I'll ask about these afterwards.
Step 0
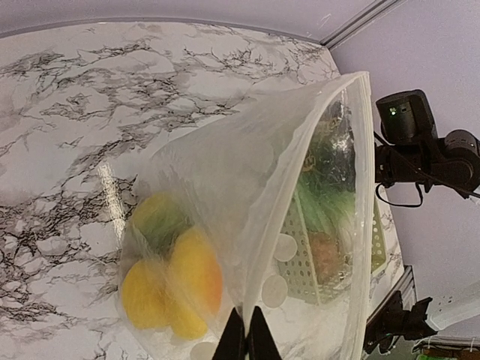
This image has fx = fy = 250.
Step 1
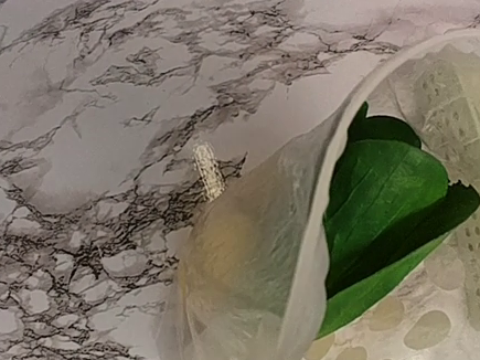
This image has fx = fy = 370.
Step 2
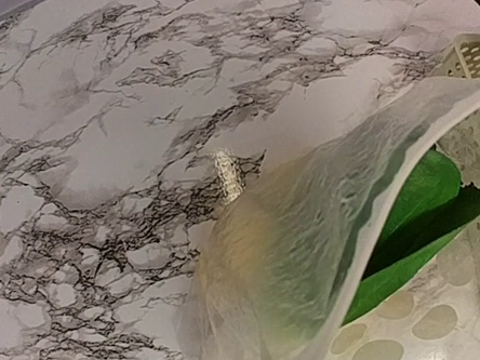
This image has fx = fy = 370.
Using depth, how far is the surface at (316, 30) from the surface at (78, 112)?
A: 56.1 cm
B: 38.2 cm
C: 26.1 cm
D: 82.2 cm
C: 26.1 cm
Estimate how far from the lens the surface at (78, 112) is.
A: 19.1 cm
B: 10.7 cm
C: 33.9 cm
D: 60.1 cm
C: 33.9 cm
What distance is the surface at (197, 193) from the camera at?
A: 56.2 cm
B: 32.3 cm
B: 32.3 cm
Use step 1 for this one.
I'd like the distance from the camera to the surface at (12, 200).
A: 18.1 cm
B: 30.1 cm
B: 30.1 cm
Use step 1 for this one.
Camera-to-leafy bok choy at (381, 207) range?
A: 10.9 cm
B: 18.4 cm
A: 10.9 cm
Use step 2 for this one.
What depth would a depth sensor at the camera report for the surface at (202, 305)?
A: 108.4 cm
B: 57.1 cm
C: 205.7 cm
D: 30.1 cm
D: 30.1 cm
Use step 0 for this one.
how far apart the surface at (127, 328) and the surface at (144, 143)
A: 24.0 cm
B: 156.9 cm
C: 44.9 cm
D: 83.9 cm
A: 24.0 cm
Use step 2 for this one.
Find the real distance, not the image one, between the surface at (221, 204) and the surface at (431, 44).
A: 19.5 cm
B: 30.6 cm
B: 30.6 cm
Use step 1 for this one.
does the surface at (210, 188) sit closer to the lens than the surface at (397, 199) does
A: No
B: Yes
A: No
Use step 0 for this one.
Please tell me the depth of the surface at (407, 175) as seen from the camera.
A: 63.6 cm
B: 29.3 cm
B: 29.3 cm
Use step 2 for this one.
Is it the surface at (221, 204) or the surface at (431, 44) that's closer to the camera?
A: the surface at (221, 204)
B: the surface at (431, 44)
A: the surface at (221, 204)
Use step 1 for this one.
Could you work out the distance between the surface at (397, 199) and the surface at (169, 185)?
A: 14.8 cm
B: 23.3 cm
B: 23.3 cm
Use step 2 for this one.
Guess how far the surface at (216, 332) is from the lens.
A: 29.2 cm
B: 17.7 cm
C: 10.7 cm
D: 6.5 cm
A: 29.2 cm
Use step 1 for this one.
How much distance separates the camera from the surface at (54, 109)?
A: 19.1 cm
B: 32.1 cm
B: 32.1 cm
